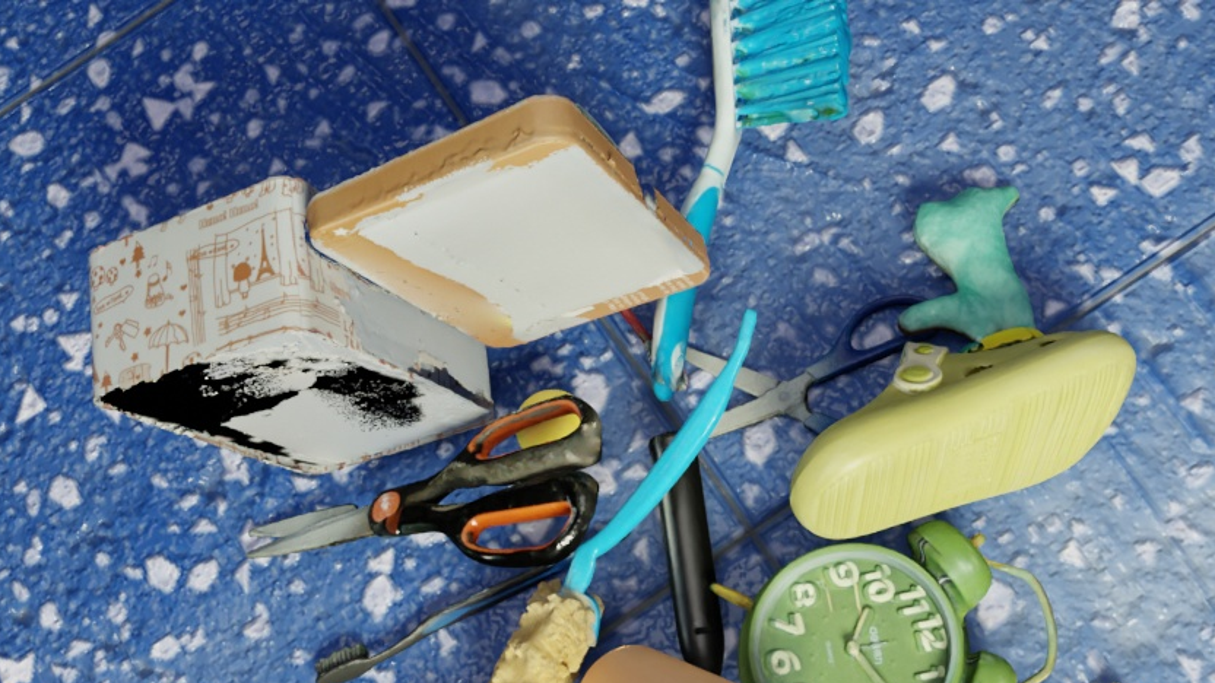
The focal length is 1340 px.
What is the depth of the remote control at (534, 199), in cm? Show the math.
Edges: (392, 208), (645, 207)
Physical span across the view: about 14.5 cm
Span in pixels = sqrt((645 - 392)^2 + (208 - 207)^2) = 253 px
Depth = focal length * physical span / span in pixels = 1340 * 14.5 / 253 = 76.8 cm
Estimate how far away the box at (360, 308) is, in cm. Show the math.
Edges: (94, 398), (681, 214)
Physical span across the view: about 29.7 cm
Span in pixels = sqrt((681 - 94)^2 + (398 - 214)^2) = 615 px
Depth = focal length * physical span / span in pixels = 1340 * 29.7 / 615 = 64.7 cm
